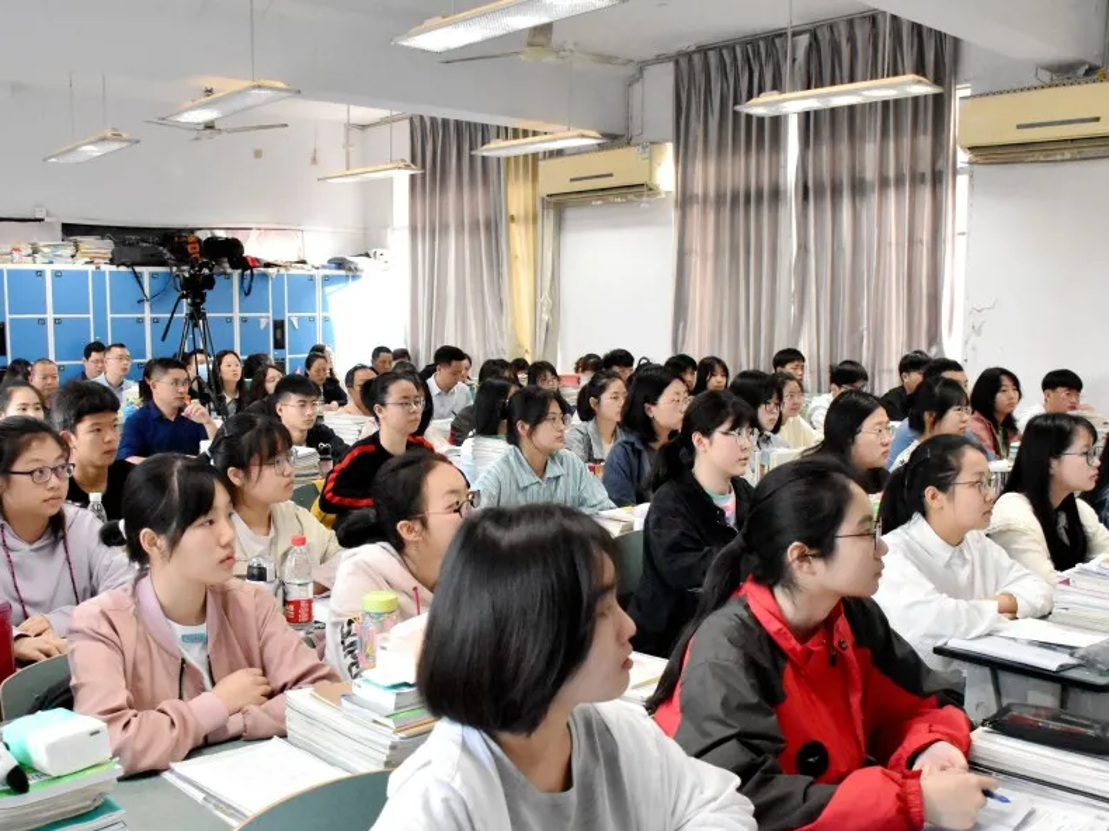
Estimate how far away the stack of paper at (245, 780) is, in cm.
208.6
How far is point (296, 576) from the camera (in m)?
3.051
